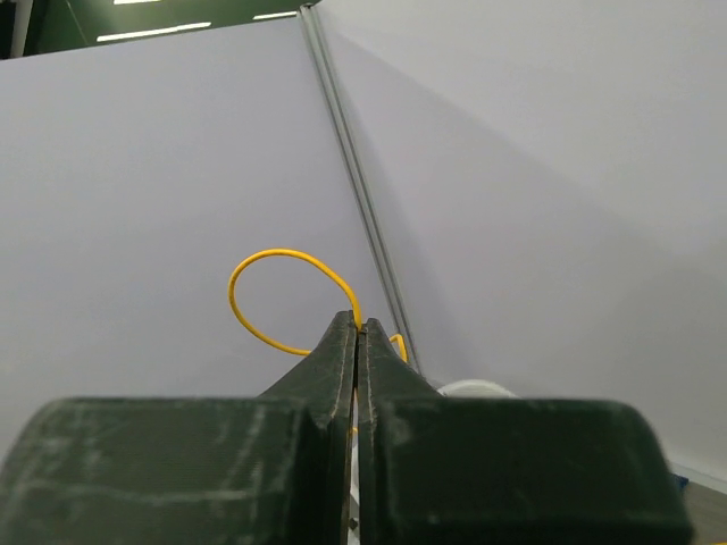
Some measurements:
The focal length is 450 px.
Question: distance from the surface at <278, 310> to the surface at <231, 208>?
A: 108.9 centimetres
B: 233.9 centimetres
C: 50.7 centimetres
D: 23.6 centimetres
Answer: D

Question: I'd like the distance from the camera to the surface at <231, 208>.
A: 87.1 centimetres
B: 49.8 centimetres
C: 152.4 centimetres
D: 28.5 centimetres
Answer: A

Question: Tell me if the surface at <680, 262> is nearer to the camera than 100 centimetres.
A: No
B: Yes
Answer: B

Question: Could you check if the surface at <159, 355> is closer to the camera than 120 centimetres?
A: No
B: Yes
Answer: B

